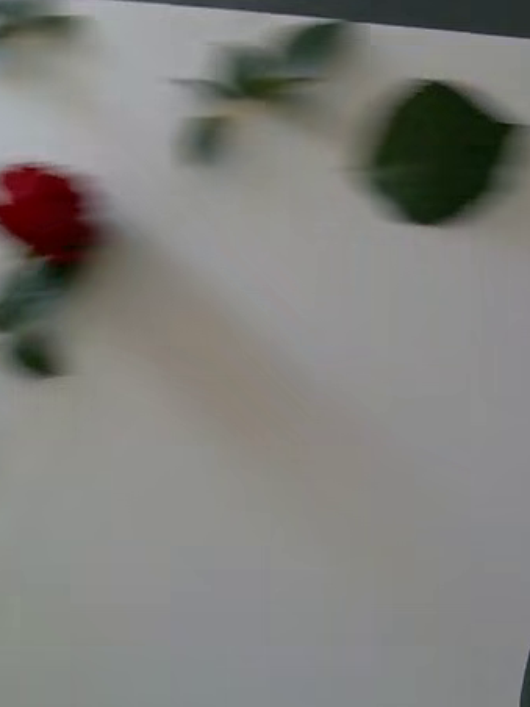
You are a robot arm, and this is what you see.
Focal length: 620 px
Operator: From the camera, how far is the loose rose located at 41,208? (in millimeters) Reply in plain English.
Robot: The loose rose located at 41,208 has a depth from the camera of 415 mm.
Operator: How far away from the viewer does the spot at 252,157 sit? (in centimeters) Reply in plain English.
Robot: The depth of the spot at 252,157 is 44.5 cm.
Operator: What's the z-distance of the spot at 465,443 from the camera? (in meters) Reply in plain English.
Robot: The spot at 465,443 sits 0.353 m from the camera.
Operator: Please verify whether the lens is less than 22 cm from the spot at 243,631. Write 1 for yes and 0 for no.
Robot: 0
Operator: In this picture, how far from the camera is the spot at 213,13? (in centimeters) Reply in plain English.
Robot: The spot at 213,13 lies at roughly 49.4 cm from the camera.
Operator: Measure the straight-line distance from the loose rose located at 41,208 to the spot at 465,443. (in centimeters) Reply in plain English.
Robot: Going straight from the loose rose located at 41,208 to the spot at 465,443 covers 31.3 cm.
